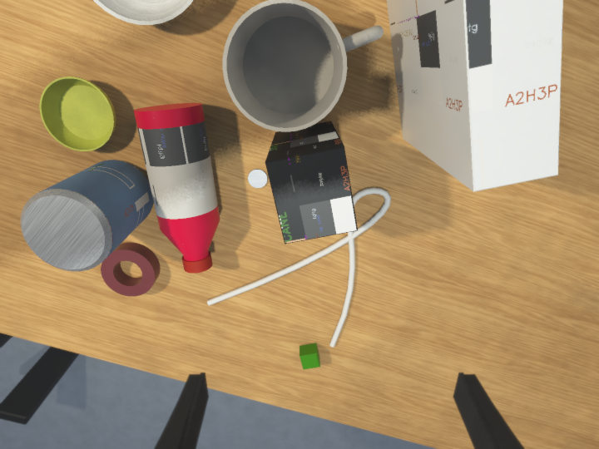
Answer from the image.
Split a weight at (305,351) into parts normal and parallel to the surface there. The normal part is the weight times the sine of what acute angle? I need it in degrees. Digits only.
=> 2
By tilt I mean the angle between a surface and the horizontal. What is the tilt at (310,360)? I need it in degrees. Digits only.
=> 1
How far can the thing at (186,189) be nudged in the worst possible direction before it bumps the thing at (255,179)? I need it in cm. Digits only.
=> 4
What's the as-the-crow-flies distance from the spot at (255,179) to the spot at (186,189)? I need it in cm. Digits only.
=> 8
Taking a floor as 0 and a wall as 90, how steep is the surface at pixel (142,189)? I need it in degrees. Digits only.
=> 90
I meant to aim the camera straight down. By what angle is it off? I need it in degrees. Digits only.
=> 22
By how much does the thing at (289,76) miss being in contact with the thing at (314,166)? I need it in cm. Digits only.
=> 1
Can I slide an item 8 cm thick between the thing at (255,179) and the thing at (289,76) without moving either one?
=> No
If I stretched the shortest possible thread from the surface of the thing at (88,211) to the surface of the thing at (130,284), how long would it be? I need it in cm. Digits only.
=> 2
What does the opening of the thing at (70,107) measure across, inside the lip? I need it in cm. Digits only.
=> 7
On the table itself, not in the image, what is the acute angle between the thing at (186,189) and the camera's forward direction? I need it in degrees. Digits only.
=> 4
